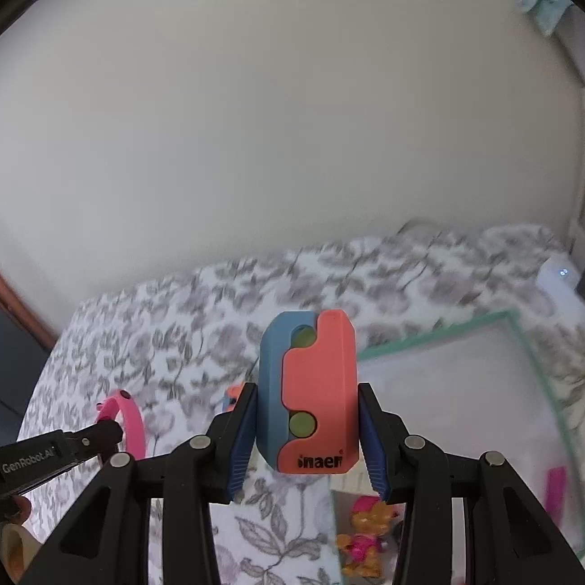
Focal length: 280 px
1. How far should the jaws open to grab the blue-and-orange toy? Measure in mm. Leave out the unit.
41
